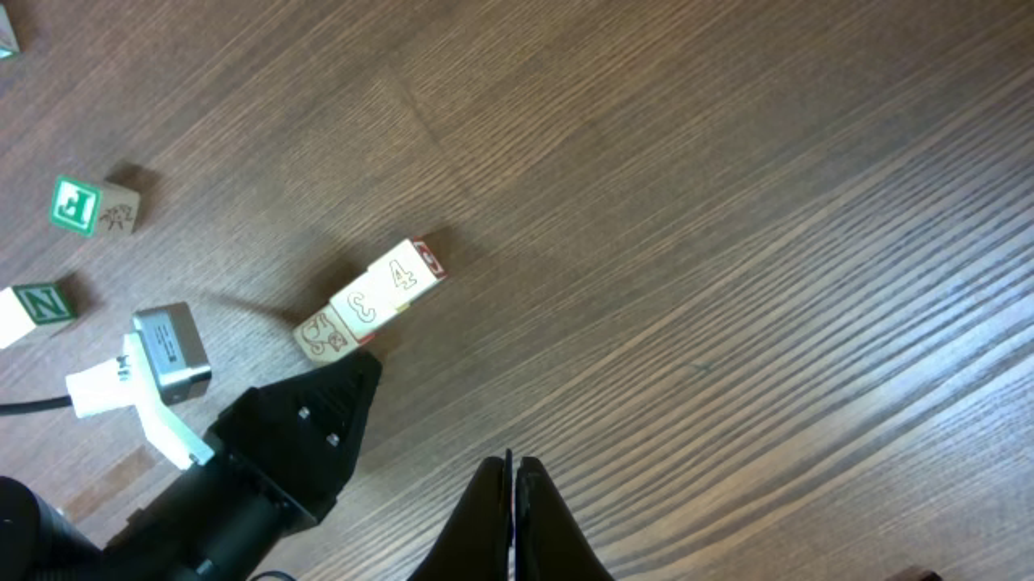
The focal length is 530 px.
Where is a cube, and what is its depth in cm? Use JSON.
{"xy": [37, 313], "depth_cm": 32.8}
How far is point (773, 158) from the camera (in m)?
0.300
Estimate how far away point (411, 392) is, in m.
0.335
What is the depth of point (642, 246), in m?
0.312
